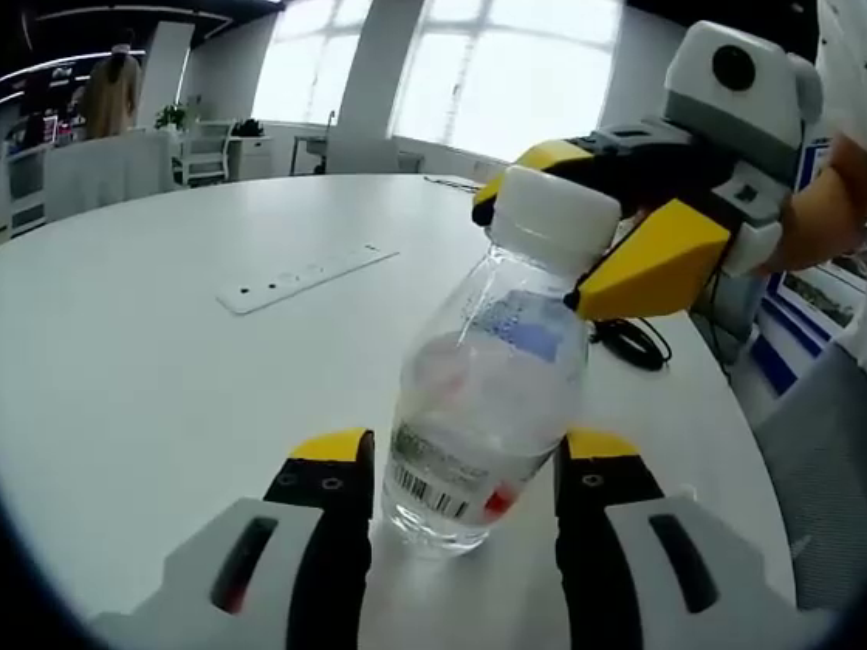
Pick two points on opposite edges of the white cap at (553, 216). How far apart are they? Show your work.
Actual size ≈ 1.9 cm
Edge pixels: (538, 260), (567, 181)
Size in the image = √((567 − 538)² + (260 − 181)²) = 84 px
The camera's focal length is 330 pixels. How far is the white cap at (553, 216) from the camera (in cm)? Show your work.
Depth = focal length × actual size ÷ size in the image = 330 × 1.9 ÷ 84 = 7.5 cm
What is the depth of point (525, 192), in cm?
7.2
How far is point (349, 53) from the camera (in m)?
2.585
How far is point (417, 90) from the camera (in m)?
2.502
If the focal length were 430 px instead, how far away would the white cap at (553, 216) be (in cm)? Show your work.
Depth = focal length × actual size ÷ size in the image = 430 × 1.9 ÷ 84 = 9.7 cm
